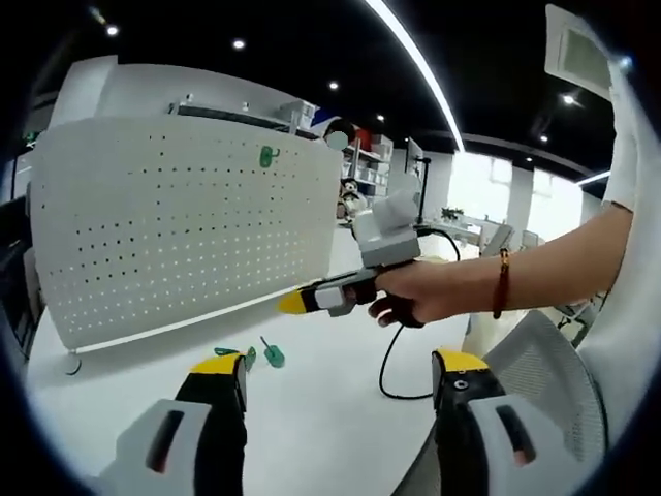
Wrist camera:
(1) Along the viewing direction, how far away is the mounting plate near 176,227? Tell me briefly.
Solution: Somewhere near 0.287m.
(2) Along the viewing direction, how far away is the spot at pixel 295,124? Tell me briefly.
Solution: Somewhere near 2.467m.
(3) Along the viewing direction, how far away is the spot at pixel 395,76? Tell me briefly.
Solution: Somewhere near 2.432m.
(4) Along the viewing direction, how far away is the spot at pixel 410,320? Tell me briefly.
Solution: Somewhere near 0.237m.
